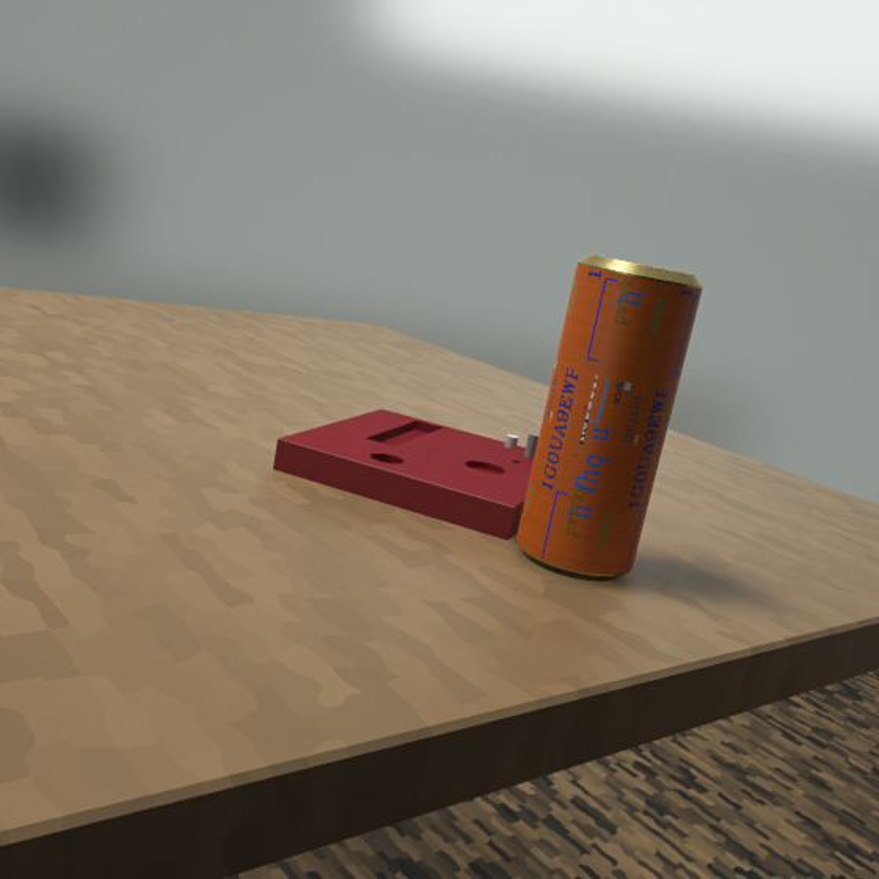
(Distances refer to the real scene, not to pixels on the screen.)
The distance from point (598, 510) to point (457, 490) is 8 centimeters.
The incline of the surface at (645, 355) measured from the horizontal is 90°.
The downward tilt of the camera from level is 13°.
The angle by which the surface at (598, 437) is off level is 90°.
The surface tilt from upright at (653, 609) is 90°.
